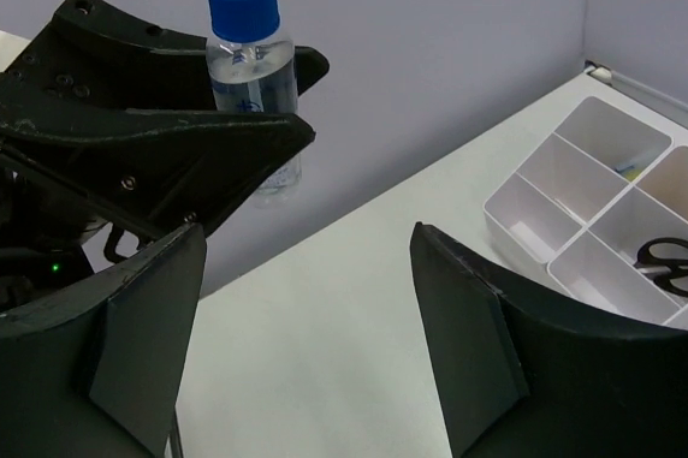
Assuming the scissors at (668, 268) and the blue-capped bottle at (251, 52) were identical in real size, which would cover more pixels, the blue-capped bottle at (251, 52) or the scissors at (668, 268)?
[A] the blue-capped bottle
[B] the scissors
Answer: A
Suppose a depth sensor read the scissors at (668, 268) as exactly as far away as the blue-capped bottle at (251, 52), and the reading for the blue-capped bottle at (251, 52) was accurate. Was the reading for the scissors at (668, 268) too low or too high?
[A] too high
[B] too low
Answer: B
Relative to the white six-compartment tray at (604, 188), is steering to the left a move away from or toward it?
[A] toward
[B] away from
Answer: B
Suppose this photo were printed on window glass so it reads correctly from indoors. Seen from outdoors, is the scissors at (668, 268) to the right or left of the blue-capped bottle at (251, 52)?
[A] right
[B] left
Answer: B
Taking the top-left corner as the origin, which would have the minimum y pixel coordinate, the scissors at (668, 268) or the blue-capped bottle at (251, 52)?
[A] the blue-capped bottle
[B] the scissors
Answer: A
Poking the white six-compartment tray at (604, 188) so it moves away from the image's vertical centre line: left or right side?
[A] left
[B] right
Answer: A
